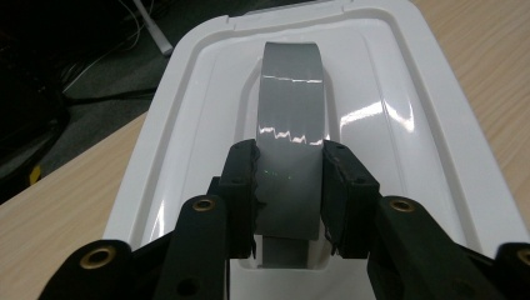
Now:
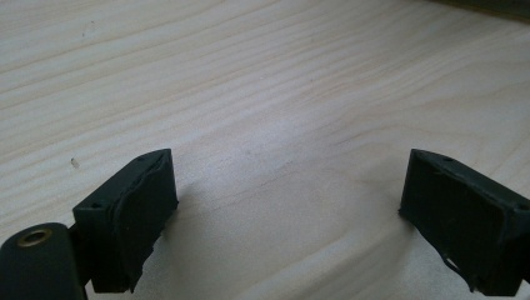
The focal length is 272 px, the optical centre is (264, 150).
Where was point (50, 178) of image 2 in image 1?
out of view
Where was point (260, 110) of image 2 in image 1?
out of view
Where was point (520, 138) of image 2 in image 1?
out of view
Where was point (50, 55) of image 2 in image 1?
out of view
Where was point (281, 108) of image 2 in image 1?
out of view
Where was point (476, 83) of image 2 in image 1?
out of view
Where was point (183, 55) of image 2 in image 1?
out of view
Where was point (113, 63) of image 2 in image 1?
out of view
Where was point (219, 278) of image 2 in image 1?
out of view
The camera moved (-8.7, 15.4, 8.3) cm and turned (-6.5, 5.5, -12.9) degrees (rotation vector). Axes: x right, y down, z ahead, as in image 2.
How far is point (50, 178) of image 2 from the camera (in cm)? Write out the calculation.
In image 1: out of view, so can't triangulate
Estimated depth: about 10.7 cm
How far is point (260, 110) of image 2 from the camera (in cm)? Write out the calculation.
In image 1: out of view, so can't triangulate
Estimated depth: about 12.1 cm
